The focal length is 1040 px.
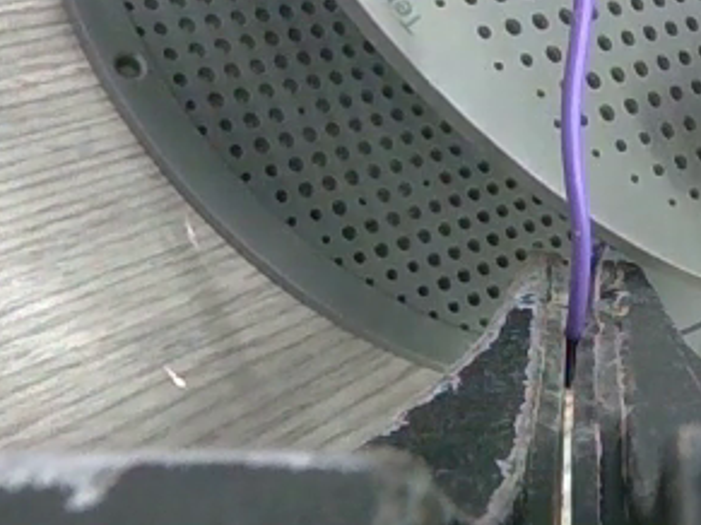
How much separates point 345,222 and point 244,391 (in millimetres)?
32

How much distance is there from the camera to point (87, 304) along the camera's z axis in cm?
16.6

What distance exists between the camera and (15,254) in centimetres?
16.4

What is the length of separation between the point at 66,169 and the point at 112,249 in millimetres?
14

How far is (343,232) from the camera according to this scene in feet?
0.595

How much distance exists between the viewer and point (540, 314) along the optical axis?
121 mm

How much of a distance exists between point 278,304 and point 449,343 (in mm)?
29

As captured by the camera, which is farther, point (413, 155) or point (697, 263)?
point (413, 155)

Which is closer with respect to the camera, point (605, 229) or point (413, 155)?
point (605, 229)

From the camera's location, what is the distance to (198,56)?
0.180 m

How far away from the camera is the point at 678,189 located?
132 mm

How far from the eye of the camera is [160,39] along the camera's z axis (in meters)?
0.178

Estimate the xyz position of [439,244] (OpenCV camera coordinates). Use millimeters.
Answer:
(16, -3, 188)

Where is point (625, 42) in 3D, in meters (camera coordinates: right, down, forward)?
(0.038, -0.030, 0.138)

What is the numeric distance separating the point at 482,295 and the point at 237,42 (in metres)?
0.061

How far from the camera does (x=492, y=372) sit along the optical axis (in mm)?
104

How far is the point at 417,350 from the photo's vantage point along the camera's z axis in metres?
0.180

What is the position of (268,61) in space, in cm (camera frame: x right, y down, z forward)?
(-1.3, -3.5, 18.5)

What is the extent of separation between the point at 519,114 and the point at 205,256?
0.068m

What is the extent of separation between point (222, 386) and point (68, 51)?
58mm
